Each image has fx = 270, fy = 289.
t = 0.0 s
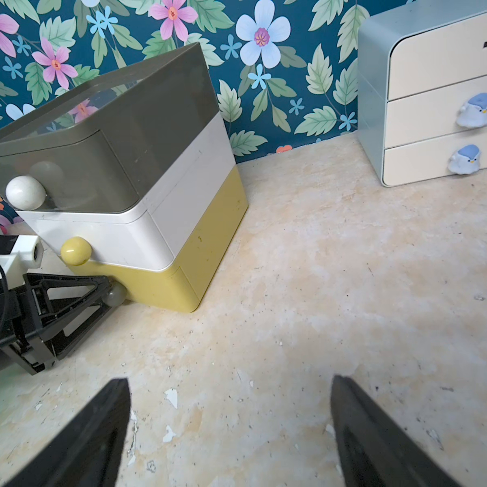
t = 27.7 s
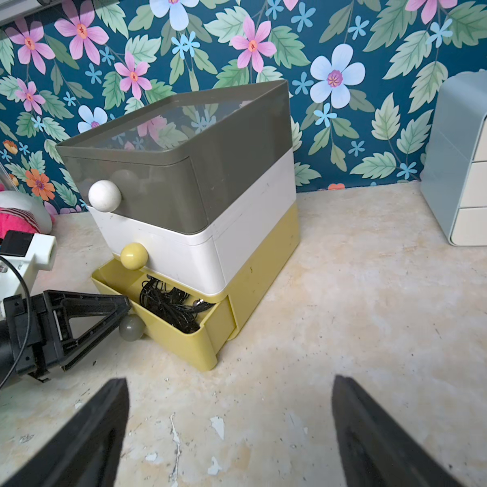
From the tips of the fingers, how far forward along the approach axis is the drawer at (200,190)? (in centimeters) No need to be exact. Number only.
15

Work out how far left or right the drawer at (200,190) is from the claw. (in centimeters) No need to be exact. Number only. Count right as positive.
-2

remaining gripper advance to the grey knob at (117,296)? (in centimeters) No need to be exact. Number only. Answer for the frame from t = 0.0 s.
20

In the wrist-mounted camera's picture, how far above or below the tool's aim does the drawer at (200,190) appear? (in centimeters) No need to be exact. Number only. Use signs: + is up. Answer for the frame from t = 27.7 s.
+2

